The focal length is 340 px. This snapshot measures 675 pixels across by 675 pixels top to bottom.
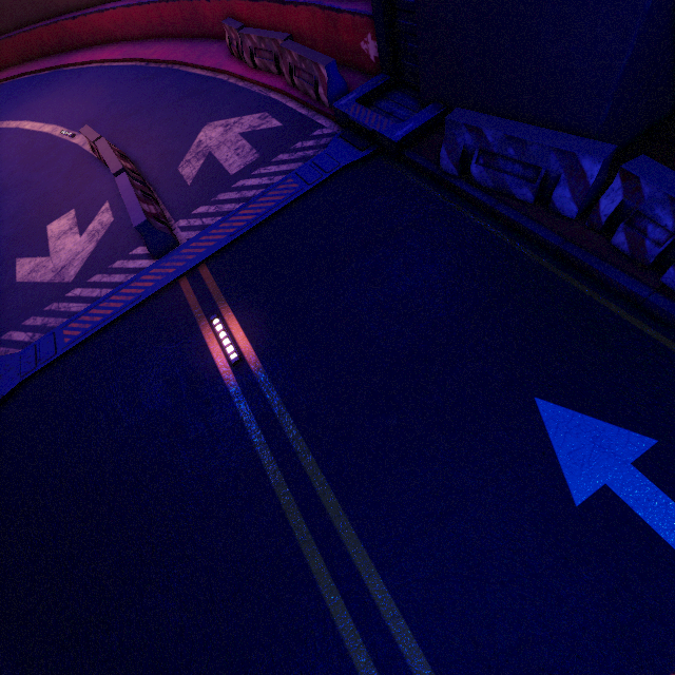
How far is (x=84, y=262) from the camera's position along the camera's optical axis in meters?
8.42

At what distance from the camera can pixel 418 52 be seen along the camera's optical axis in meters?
6.57

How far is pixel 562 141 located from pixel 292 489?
5941 millimetres

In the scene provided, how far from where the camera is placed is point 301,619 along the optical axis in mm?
3725

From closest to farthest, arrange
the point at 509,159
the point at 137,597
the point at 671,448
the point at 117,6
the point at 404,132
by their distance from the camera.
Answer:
the point at 671,448, the point at 137,597, the point at 509,159, the point at 404,132, the point at 117,6

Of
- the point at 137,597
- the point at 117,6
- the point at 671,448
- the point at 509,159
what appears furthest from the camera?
the point at 117,6

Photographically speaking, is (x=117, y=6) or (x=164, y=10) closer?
(x=164, y=10)

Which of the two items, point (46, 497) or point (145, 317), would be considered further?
point (145, 317)

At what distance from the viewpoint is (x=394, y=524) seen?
392cm

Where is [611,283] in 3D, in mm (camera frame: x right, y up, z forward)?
(3646, 724, 4496)

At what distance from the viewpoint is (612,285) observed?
4500mm

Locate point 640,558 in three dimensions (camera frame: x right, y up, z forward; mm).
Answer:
(2911, -2121, 3240)

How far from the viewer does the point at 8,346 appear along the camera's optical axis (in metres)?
7.59

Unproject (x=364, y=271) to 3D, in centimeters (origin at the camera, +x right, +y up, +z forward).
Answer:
(47, 114, 586)

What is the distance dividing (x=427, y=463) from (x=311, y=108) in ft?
30.3

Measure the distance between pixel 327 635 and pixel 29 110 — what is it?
24.0 meters

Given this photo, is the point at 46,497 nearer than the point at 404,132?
Yes

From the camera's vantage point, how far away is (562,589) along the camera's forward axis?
3283 mm

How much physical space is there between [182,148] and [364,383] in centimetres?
947

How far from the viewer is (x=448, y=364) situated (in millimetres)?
4664

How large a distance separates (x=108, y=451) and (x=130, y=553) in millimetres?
1667

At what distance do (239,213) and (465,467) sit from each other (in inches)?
263

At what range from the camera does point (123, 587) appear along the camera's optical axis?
4.39 meters
